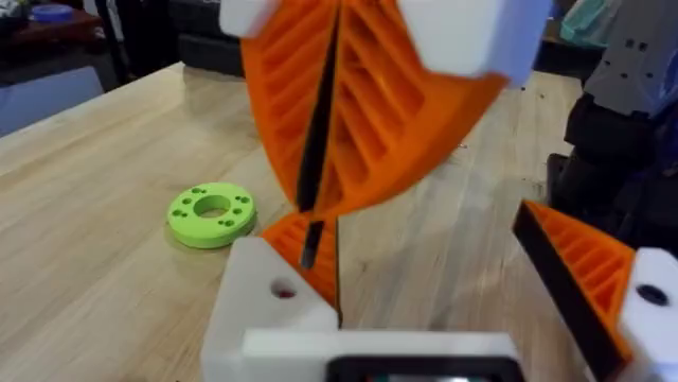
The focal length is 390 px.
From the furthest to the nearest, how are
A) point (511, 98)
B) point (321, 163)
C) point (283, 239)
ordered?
point (511, 98)
point (283, 239)
point (321, 163)

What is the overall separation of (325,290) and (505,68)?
0.371 feet

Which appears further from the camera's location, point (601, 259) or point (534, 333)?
point (534, 333)

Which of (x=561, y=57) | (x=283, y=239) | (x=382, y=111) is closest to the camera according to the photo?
(x=382, y=111)

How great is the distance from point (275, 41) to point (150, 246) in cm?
31.5

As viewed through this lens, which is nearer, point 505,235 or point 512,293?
point 512,293

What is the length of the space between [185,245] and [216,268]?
47mm

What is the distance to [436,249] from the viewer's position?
1.322 feet

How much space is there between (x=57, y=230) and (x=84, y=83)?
1230 millimetres

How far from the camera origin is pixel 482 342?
0.289 ft

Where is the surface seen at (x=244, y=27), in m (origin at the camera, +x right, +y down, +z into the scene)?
(-0.032, -0.059, 0.136)

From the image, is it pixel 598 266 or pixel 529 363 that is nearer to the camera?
pixel 598 266

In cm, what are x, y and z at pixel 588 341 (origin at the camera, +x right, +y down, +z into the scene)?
(9.1, 5.3, 13.9)

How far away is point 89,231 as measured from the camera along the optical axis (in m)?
0.395

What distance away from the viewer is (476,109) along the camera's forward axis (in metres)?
0.100

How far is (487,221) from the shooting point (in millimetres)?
444

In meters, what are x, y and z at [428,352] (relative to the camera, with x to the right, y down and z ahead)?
(0.022, 0.037, 0.091)

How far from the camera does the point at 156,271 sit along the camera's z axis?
360 millimetres

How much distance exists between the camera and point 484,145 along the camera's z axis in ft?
1.912

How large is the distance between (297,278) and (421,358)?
0.263 feet

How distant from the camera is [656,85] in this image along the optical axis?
1.092ft

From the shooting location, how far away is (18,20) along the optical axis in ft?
3.833

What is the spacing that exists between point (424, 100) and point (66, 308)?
13.97 inches
